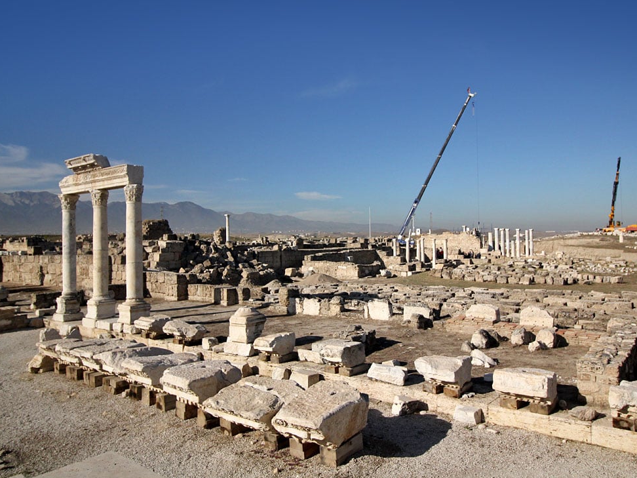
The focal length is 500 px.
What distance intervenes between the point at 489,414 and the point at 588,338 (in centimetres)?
461

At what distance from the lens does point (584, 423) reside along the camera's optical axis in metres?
5.84

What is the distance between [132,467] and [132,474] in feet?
0.58

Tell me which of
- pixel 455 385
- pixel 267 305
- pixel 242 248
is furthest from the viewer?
pixel 242 248

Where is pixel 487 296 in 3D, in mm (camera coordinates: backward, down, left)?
(-17545, 2041, -5984)

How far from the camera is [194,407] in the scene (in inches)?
286

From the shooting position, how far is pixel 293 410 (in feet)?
18.9

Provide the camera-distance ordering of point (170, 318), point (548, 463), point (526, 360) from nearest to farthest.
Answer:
point (548, 463), point (526, 360), point (170, 318)

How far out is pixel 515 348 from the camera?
994 cm

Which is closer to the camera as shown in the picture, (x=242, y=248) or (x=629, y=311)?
(x=629, y=311)

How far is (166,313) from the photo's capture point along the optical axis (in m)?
16.2

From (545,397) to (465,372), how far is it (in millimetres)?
1284

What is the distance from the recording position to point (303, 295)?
18282mm

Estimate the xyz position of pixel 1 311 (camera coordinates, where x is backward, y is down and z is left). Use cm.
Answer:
(-1548, 219, 959)

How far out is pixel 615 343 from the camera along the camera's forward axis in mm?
8397

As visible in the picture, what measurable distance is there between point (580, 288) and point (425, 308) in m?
14.0

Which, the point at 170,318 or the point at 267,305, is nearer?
the point at 170,318

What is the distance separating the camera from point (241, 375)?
8149mm

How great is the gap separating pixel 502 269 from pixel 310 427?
92.9 ft

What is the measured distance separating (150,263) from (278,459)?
20059mm

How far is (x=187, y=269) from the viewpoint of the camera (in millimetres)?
24832

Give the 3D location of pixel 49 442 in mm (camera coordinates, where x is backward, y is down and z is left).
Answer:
(-6682, 2668, 3525)

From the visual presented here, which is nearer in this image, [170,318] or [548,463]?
[548,463]
